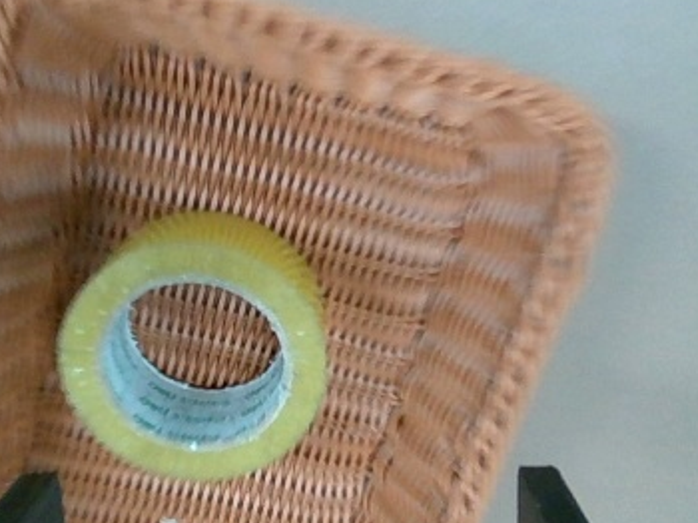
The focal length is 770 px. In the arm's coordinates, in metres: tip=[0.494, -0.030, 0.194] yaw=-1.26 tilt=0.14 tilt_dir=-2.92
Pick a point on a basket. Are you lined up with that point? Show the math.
Basket: pixel (437, 182)
Where the gripper would land: (318, 230)
Offset right in the picture ≈ 0.052 m
Offset up in the picture ≈ 0.022 m
Picture right, in the arm's axes = (cos(yaw), sin(yaw)) = (cos(-1.26), sin(-1.26)) = (0.306, -0.952)
Picture up, in the arm's axes = (-sin(yaw), cos(yaw)) = (0.952, 0.306)
Move = offset right · picture right + offset up · picture up = 0.052 · (0.306, -0.952) + 0.022 · (0.952, 0.306) = (0.037, -0.043) m
Target = tip + move = (0.494, -0.030) + (0.037, -0.043) = (0.531, -0.073) m
Length of the move = √(0.037² + (-0.043)²) = 0.057 m
Lined up (within 0.02 m)? 0.057 ≥ 0.02, so no
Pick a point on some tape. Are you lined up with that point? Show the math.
Tape: pixel (174, 428)
Where the gripper would land: (318, 230)
Offset right in the picture ≈ -0.063 m
Offset up in the picture ≈ -0.082 m
Picture right, in the arm's axes = (cos(yaw), sin(yaw)) = (cos(-1.26), sin(-1.26)) = (0.306, -0.952)
Picture up, in the arm's axes = (-sin(yaw), cos(yaw)) = (0.952, 0.306)
Move = offset right · picture right + offset up · picture up = -0.063 · (0.306, -0.952) + (-0.082) · (0.952, 0.306) = (-0.097, 0.035) m
Target = tip + move = (0.494, -0.030) + (-0.097, 0.035) = (0.397, 0.005) m
Length of the move = √((-0.097)² + 0.035²) = 0.103 m
Lined up (within 0.02 m)? 0.103 ≥ 0.02, so no
